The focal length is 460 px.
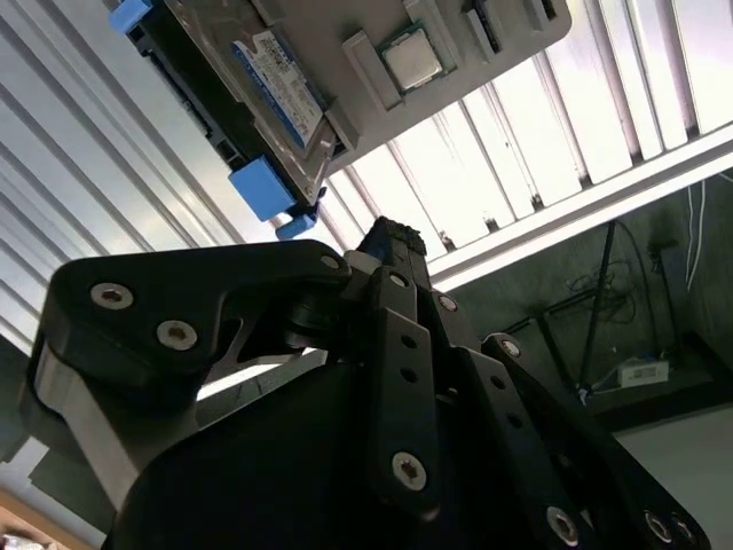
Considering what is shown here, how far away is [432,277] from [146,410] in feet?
1.186

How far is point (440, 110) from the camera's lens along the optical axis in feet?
1.087

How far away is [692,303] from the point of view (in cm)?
139.2

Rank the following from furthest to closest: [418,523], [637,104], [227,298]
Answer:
[637,104], [227,298], [418,523]

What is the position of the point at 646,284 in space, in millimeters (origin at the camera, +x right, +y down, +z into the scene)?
(858, 36, 1370)

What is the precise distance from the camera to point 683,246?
1301 mm

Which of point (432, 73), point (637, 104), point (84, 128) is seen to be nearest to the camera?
point (432, 73)

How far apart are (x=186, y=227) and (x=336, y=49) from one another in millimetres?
201

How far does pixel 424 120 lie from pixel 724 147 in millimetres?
230

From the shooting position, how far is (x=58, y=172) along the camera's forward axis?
0.379 meters

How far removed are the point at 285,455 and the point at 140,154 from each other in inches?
14.52

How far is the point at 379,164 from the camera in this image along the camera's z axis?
363mm

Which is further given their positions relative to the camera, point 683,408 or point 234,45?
point 683,408

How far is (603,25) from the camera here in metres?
0.305

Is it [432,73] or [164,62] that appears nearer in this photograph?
[164,62]

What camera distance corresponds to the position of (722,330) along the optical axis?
1437 millimetres

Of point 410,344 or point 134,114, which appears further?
point 134,114

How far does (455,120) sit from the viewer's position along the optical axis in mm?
342

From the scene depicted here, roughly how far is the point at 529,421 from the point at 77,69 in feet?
1.290

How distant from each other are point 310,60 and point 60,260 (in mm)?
307

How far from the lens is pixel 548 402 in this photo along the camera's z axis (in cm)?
10.2

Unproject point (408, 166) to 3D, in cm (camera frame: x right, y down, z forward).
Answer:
(3.5, -8.5, 36.3)

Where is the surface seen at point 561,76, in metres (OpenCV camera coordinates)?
(0.141, -0.141, 0.322)
